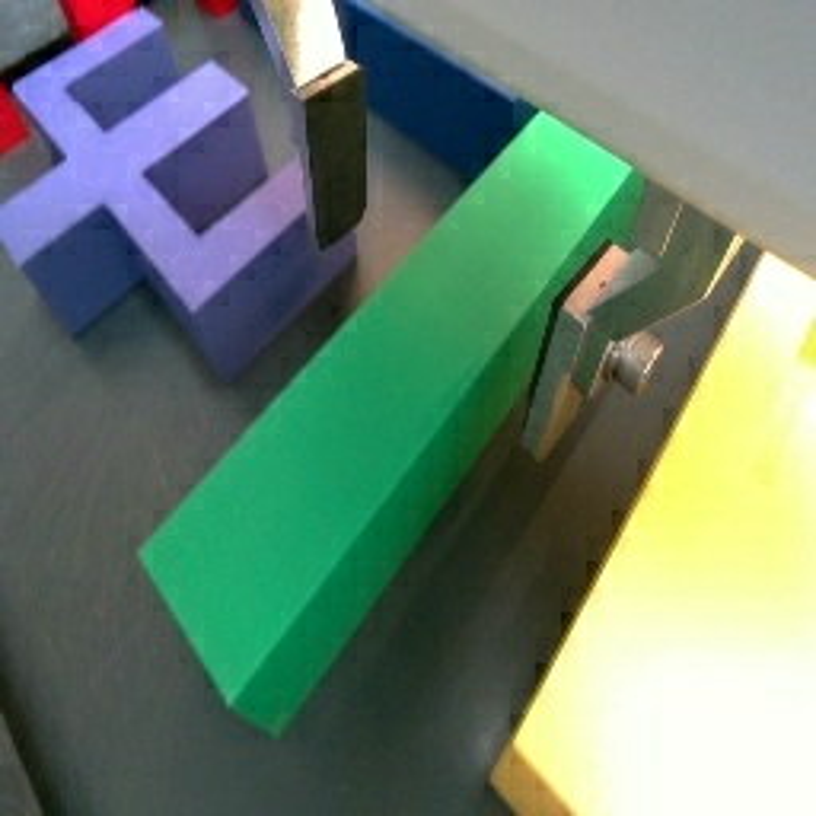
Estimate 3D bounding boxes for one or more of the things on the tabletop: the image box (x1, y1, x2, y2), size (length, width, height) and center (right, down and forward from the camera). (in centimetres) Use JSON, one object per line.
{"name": "green rectangular block", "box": [140, 115, 641, 736], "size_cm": [16.6, 3.8, 3.6], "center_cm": [0.8, -0.6, 15.4]}

